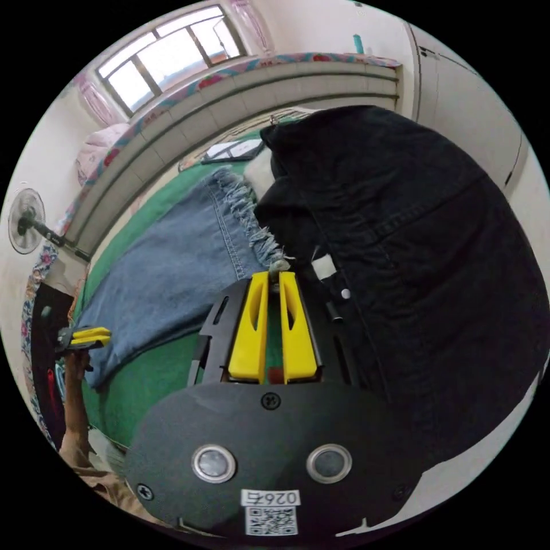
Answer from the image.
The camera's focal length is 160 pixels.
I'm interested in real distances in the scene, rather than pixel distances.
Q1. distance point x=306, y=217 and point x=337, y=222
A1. 0.039 meters

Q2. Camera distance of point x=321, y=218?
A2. 0.176 meters

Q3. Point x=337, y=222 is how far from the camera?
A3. 0.168 meters

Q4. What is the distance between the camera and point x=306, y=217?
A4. 0.187 meters

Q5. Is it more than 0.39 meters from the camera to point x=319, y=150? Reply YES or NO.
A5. NO

